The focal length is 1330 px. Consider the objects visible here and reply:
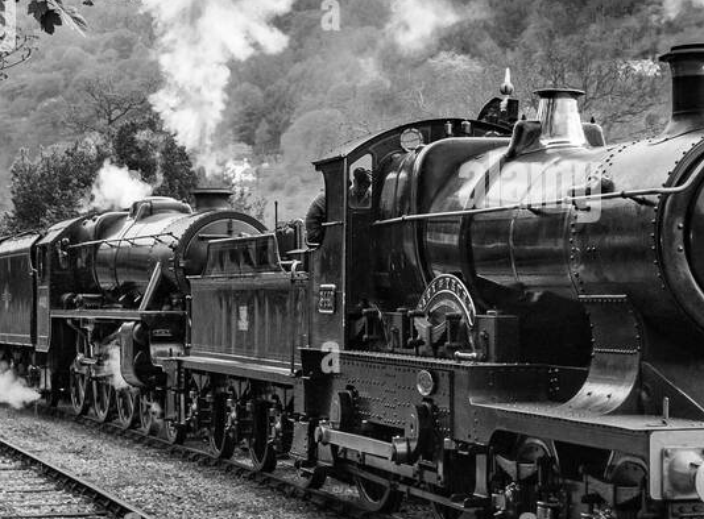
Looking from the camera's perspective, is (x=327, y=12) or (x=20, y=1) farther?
(x=327, y=12)

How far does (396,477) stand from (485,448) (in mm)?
2405

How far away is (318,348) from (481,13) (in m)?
55.9

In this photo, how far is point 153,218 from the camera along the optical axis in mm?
22954

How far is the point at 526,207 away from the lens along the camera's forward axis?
935 centimetres

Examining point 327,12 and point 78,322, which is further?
point 78,322

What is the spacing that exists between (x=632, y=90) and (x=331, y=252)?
25.4m

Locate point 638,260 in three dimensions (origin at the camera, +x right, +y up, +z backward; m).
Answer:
(1.77, 0.00, -8.08)

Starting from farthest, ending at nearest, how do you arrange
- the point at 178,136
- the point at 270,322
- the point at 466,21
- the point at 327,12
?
1. the point at 466,21
2. the point at 178,136
3. the point at 327,12
4. the point at 270,322

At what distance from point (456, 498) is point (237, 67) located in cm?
6387

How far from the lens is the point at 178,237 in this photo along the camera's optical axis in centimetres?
2009

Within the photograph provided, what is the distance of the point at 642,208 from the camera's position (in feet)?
26.4

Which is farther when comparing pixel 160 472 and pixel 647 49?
pixel 647 49

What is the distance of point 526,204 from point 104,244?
1545 cm

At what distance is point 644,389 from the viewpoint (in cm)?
833

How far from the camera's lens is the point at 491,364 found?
9.63 m

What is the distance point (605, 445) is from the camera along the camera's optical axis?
25.2ft

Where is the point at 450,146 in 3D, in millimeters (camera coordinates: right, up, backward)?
(849, 973, -11435)

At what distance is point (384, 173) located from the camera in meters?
12.2

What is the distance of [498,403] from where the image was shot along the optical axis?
945 centimetres

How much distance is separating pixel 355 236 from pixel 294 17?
69.2m

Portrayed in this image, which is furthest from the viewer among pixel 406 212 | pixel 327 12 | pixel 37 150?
pixel 37 150

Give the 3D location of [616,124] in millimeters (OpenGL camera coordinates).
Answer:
(7104, 3649, -35182)
